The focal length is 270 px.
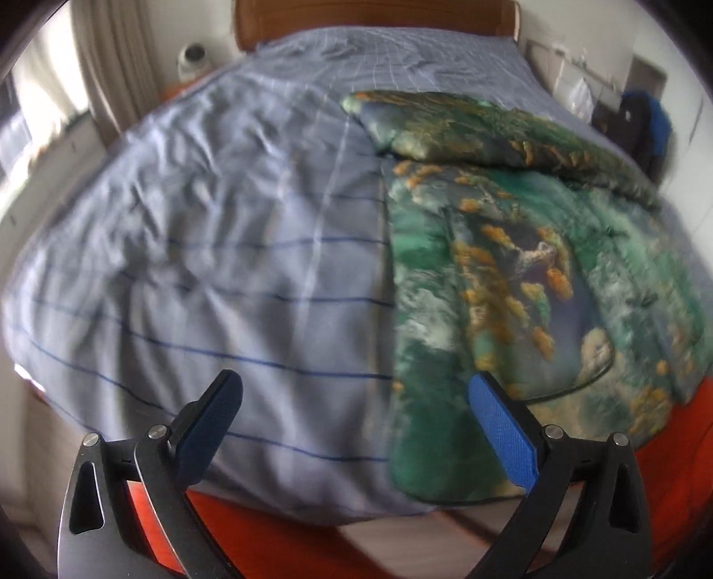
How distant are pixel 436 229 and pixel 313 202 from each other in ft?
0.38

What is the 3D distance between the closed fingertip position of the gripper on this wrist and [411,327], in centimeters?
4.0

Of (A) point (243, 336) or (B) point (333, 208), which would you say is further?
(B) point (333, 208)

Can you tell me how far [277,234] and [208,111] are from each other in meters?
0.45

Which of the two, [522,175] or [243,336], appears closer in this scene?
[243,336]

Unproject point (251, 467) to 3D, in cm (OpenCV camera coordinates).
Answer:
(-6.0, 10.2, 13.2)

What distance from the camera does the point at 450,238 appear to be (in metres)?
0.17

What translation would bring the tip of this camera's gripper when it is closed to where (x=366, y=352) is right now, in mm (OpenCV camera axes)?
(9, 0, 37)

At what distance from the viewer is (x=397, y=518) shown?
11.7cm

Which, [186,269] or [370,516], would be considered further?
[186,269]

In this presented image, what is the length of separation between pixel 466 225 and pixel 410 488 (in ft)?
0.55

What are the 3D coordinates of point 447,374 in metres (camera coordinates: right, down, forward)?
(0.048, 0.040, 0.130)

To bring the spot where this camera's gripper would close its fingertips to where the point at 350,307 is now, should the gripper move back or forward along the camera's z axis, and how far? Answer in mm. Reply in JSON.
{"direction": "forward", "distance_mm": 53}

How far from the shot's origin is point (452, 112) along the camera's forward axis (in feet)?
0.92

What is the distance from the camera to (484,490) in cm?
10.3

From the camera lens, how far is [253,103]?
0.43 metres

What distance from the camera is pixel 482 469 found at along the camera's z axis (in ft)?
0.36

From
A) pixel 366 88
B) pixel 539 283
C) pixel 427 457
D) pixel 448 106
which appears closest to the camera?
pixel 427 457

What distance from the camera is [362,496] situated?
0.13 metres

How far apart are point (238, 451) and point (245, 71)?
961mm

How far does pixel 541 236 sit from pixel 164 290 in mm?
325

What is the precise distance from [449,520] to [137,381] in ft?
0.77

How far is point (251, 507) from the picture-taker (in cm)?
11.8

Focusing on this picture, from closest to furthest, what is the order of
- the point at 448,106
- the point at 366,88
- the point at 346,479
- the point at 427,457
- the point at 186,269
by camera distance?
1. the point at 427,457
2. the point at 346,479
3. the point at 186,269
4. the point at 448,106
5. the point at 366,88

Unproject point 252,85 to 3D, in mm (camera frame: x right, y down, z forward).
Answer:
(-253, -528, 512)

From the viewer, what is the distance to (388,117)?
0.872 ft

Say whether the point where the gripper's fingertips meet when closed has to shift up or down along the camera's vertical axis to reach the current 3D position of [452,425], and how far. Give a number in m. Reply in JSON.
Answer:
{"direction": "down", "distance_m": 0.028}
